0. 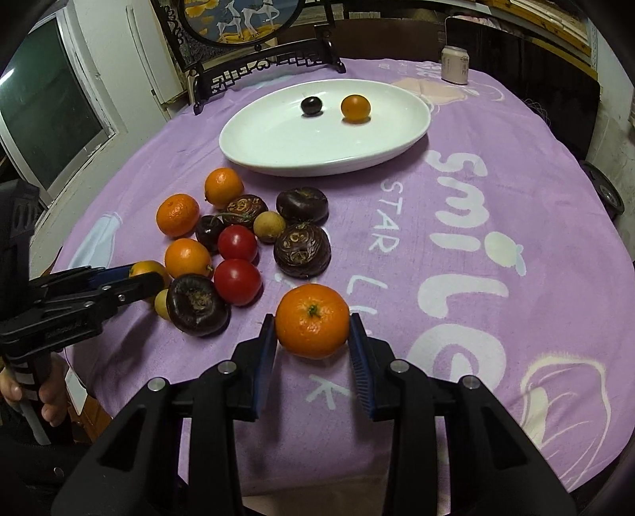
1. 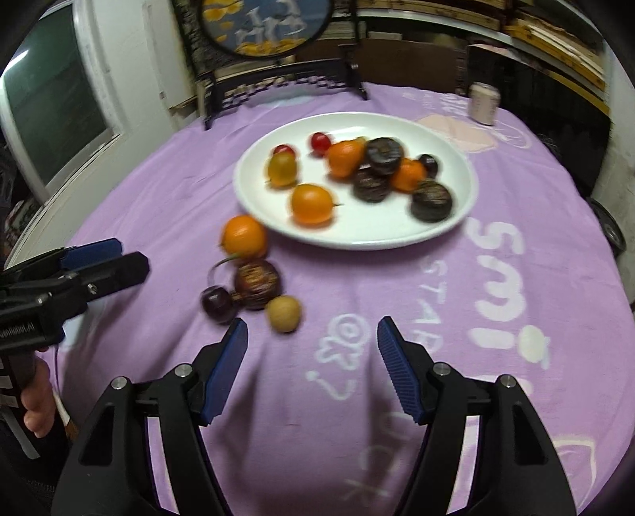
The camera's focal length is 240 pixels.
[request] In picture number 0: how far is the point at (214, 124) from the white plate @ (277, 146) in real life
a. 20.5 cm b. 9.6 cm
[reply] a.
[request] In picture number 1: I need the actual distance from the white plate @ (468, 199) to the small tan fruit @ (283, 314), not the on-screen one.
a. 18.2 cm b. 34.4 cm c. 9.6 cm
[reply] a.
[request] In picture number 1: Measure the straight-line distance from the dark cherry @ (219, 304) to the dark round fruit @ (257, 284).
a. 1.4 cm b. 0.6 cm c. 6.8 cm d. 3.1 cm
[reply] d.
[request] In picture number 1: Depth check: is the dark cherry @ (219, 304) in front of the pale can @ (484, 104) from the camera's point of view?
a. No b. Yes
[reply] b.
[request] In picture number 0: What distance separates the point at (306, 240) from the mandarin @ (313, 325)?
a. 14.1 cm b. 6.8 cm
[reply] b.
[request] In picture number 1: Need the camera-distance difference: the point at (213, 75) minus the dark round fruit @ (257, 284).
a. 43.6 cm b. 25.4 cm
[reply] b.
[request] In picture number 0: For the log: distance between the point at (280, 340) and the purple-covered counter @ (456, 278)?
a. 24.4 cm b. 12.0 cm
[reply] b.
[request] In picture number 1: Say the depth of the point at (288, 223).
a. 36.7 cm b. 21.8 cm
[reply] b.
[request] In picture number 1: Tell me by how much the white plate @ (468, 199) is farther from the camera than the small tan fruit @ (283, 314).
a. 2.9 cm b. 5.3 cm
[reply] a.
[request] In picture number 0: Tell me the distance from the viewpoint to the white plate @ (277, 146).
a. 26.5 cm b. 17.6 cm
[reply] a.
